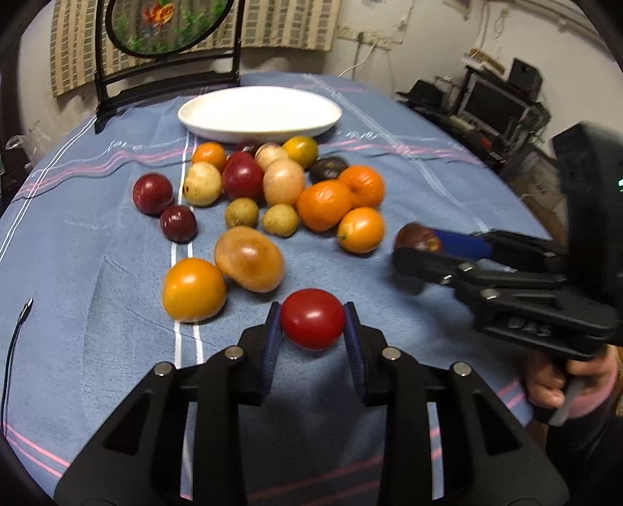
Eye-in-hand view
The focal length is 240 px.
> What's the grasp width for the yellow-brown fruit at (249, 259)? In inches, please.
1.2 inches
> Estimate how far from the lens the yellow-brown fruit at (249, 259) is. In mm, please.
126 millimeters
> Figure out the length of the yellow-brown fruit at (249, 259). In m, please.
0.044 meters
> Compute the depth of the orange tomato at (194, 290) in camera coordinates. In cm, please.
11.7 centimeters
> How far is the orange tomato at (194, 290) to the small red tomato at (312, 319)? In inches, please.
2.6 inches
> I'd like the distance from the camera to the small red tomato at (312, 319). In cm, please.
10.2 centimeters
